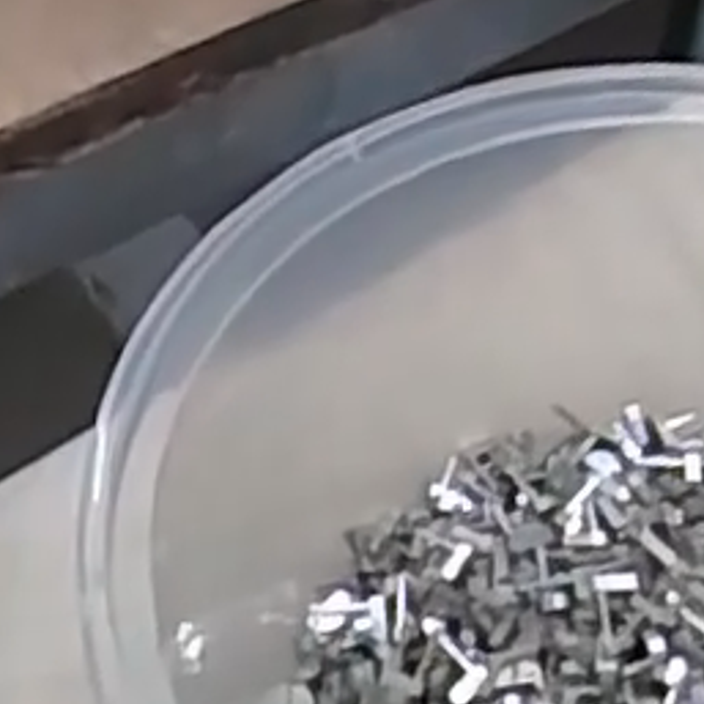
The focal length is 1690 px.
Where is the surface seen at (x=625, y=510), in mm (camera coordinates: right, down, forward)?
(39, 22, 243)

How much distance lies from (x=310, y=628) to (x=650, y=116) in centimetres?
8.6

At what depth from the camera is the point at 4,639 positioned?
25.6 centimetres

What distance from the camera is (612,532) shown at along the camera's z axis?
23.9cm

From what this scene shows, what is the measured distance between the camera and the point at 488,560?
24.2cm

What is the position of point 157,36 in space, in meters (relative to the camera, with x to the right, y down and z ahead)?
(-0.035, -0.056, 0.297)

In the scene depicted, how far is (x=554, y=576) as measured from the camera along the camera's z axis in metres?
0.236

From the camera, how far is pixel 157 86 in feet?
0.982

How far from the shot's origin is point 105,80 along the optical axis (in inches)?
11.54

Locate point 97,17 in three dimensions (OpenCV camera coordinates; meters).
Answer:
(-0.046, -0.060, 0.301)

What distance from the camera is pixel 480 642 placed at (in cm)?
23.5

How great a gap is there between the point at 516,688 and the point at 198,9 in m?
0.138

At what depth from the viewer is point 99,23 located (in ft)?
0.980

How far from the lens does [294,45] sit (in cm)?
31.4
